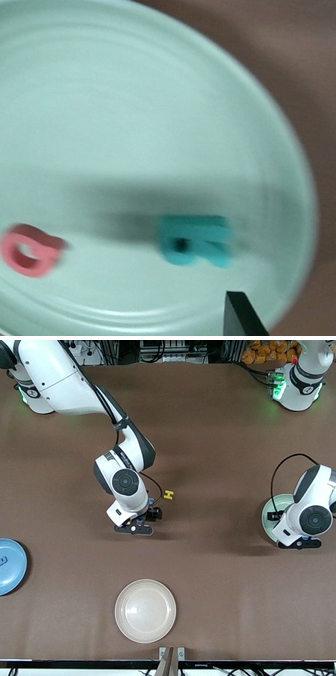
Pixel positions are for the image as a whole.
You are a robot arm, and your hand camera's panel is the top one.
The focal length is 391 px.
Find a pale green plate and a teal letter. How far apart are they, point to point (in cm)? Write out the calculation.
Pale green plate: pixel (62, 97), depth: about 17.3 cm
Teal letter: pixel (194, 240), depth: about 18.3 cm
Difference across the image: about 8.9 cm
Depth difference = 18.3 - 17.3 = 1.0 cm
Distance = sqrt(difference across the image^2 + depth difference^2) = sqrt(8.9^2 + 1.0^2) = 9.0 cm
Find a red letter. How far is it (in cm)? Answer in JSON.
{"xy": [31, 250], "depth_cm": 21.0}
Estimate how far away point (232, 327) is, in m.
0.14
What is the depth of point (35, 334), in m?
0.23
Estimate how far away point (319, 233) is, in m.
0.18
